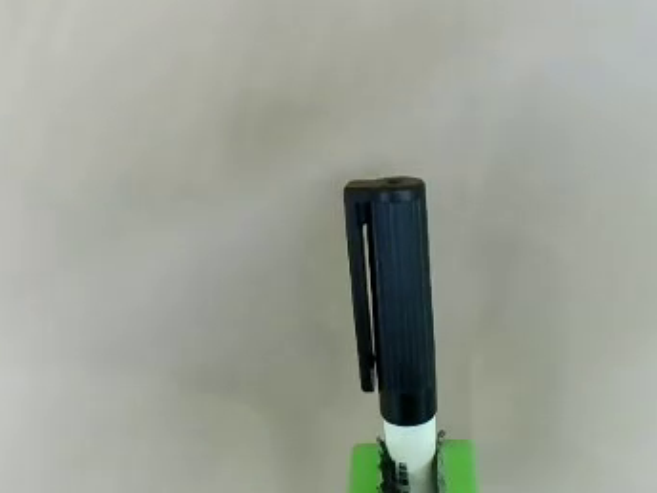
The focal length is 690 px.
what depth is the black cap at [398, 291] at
Approximately 12.6 centimetres.
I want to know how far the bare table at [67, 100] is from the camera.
Approximately 16.3 centimetres.
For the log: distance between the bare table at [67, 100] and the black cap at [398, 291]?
Approximately 9.8 centimetres.
